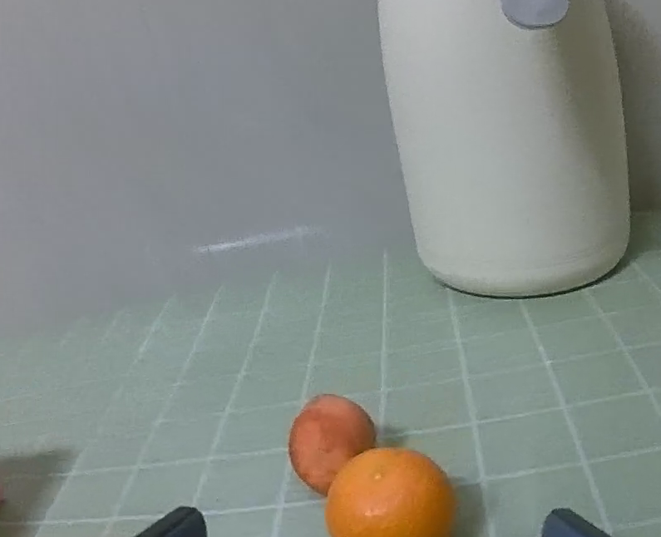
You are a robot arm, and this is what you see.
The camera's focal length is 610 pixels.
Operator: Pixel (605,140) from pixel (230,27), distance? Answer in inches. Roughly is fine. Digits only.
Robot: 10
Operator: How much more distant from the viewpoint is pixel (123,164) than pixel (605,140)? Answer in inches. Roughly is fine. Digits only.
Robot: 7
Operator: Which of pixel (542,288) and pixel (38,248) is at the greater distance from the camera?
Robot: pixel (38,248)
